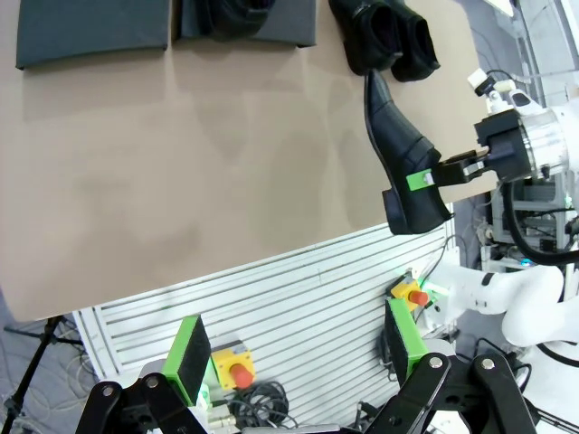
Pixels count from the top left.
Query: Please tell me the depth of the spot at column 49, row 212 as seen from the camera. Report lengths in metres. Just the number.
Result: 0.364
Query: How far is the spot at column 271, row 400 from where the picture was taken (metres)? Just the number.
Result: 0.683
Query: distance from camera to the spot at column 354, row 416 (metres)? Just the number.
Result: 0.843
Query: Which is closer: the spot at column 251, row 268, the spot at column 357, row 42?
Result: spot at column 357, row 42
